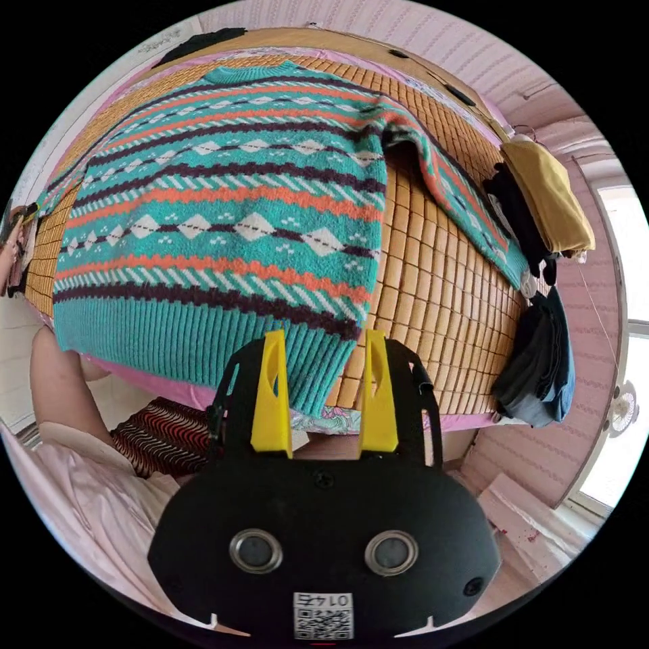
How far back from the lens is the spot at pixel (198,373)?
168 mm
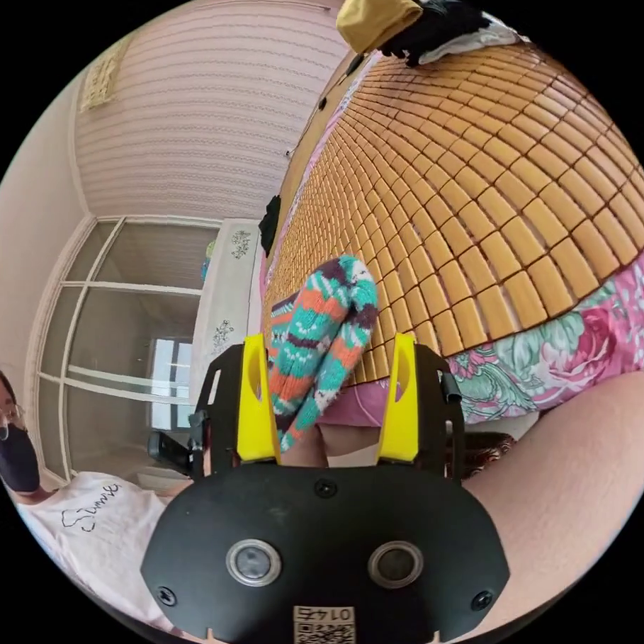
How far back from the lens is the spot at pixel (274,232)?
1554 mm
